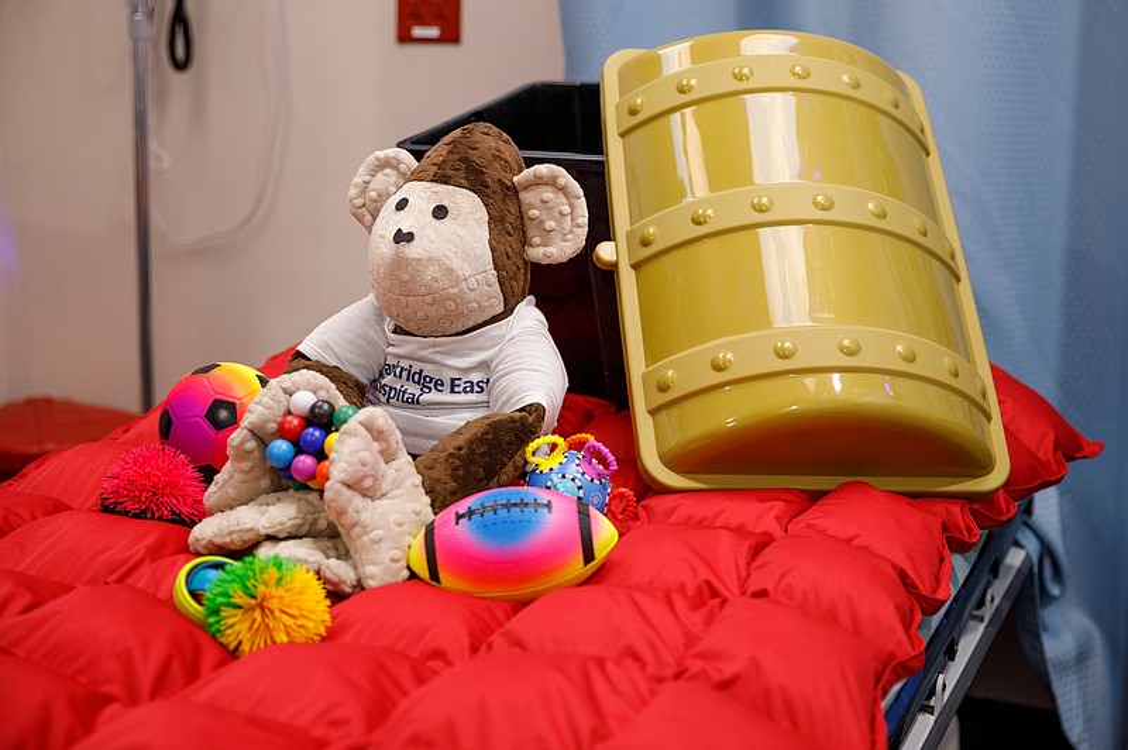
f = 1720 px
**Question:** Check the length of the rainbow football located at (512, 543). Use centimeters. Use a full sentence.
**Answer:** At its longest, the rainbow football located at (512, 543) measures roughly 15 cm.

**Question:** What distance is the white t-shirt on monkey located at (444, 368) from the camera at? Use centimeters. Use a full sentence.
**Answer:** In this image, the depth of the white t-shirt on monkey located at (444, 368) is roughly 145 cm.

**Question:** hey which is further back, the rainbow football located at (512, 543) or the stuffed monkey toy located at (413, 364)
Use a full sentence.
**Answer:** Of the rainbow football located at (512, 543) and the stuffed monkey toy located at (413, 364), the one with the larger depth is the stuffed monkey toy.

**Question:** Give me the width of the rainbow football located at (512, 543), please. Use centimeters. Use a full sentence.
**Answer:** The physical width of the rainbow football located at (512, 543) comes out to 8 cm.

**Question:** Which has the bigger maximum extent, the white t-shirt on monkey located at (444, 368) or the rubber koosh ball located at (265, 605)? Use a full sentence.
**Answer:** Of the white t-shirt on monkey located at (444, 368) and the rubber koosh ball located at (265, 605), the one you would call bigger is the white t-shirt on monkey.

